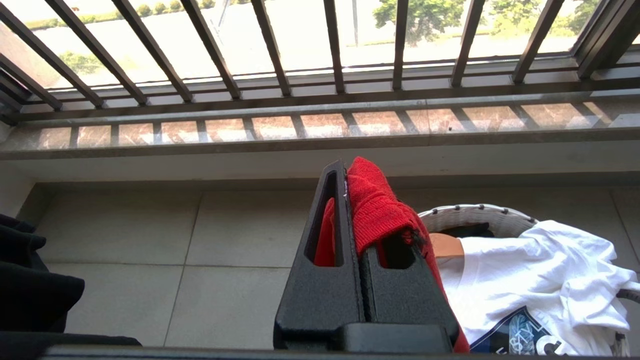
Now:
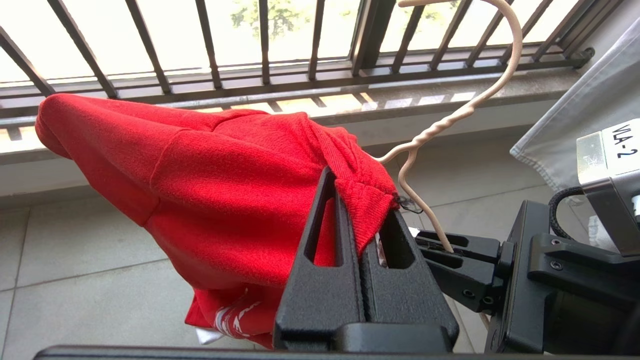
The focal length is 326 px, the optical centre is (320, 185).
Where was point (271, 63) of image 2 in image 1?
[467, 60]
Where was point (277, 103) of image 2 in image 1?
[463, 110]
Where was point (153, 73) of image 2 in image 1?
[330, 70]
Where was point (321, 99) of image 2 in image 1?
[523, 108]
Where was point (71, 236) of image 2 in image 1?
[230, 225]
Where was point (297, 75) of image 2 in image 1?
[498, 76]
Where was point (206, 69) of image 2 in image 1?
[388, 67]
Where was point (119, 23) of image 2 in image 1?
[308, 15]
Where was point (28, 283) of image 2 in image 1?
[193, 263]
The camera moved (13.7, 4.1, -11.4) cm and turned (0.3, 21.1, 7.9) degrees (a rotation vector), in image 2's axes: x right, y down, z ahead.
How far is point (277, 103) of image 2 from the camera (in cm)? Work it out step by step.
Same point in image 1: (463, 110)
Lens distortion: small
Corrected for the turn = (463, 110) rotated by (-0.3, -21.1, -7.9) degrees = (325, 108)
Shift in x = 325 - 277 = 48 px
Pixels from centre = 325 - 320 = 5 px
Depth = (focal length * move right - pixels from centre * move ahead) / shift = (326 * 13.7 - 5 * (-11.4)) / 48 = (4466.2 - (-57)) / 48 = 4523.2 / 48 = 94.2 cm
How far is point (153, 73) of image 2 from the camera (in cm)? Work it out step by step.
Same point in image 1: (330, 70)
Lens distortion: small
Corrected for the turn = (330, 70) rotated by (-0.3, -21.1, -7.9) degrees = (189, 72)
Shift in x = 189 - 153 = 36 px
Pixels from centre = 189 - 320 = -131 px
Depth = (focal length * move right - pixels from centre * move ahead) / shift = (326 * 13.7 - (-131) * (-11.4)) / 36 = (4466.2 - 1493.4) / 36 = 2972.8 / 36 = 82.6 cm
